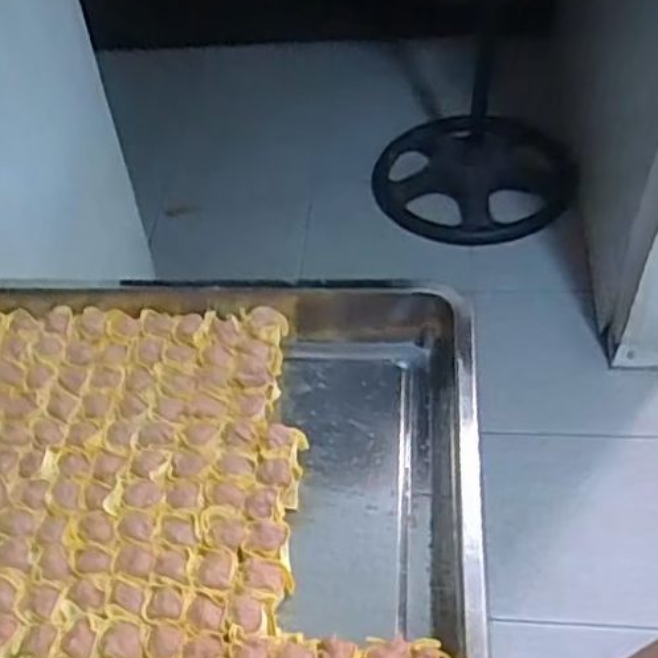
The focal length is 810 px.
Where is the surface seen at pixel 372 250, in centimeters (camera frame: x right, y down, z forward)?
(10.0, -17.9, 209.4)

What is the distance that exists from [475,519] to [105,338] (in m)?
0.342

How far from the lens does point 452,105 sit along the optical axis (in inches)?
97.48

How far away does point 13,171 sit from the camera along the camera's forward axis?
1.154m

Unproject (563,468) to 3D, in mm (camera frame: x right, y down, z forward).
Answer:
(436, 272, 1537)

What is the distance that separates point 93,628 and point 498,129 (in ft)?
6.240

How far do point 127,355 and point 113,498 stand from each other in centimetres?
13.9

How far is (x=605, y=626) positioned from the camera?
131.3cm

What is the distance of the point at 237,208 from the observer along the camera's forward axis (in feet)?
6.715

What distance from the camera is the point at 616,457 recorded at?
1.542 metres

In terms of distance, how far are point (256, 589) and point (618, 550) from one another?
109.1cm

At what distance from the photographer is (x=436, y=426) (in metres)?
0.635

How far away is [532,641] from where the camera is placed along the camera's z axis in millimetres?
1306

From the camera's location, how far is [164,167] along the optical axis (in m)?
1.988

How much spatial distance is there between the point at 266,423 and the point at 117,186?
3.252 feet

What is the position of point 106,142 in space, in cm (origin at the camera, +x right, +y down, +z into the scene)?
(-41.0, -32.7, 150.4)

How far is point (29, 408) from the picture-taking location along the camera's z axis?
24.52 inches
